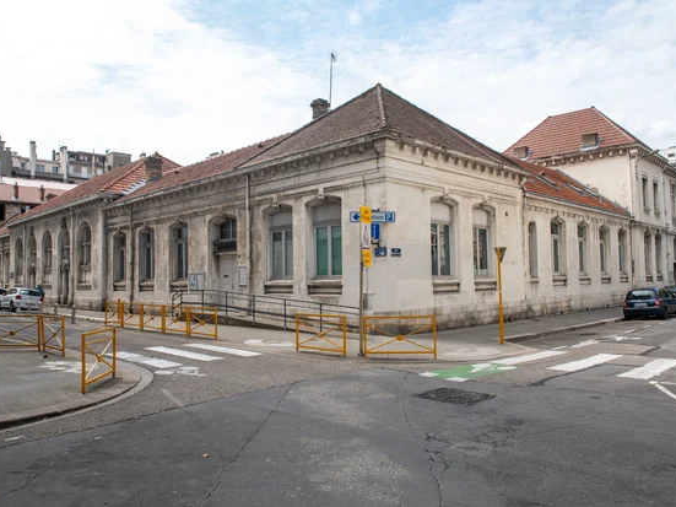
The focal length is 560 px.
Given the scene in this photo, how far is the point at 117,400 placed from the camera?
8.59m

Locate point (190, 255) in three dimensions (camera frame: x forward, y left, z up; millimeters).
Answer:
(24615, 6549, -107)

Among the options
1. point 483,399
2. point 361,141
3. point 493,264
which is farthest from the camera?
point 493,264

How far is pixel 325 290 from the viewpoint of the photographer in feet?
61.3

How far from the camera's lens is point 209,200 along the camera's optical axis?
2362 centimetres

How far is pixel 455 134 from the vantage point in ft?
73.4

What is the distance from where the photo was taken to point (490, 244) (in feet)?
70.5

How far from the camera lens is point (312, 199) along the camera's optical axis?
19096 mm

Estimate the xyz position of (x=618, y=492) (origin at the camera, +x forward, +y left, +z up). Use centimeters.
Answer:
(469, -235, -200)

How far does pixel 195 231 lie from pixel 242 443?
1919 centimetres

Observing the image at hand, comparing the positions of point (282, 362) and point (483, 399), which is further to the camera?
point (282, 362)

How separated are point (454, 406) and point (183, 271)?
2017cm

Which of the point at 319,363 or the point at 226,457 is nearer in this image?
the point at 226,457

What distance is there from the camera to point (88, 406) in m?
8.21

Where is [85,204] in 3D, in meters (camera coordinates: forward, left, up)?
(32.04, 14.68, 2.85)

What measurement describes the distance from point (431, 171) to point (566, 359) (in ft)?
26.5

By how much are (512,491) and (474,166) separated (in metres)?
16.8

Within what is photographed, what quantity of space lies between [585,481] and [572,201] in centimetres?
2485

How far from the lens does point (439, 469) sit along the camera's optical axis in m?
5.27

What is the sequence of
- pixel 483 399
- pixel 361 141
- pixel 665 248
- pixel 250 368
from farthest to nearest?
pixel 665 248 > pixel 361 141 > pixel 250 368 > pixel 483 399

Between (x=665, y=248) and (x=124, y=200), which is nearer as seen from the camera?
(x=124, y=200)

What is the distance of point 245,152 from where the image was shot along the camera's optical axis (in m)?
26.2

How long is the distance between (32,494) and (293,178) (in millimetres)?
15836
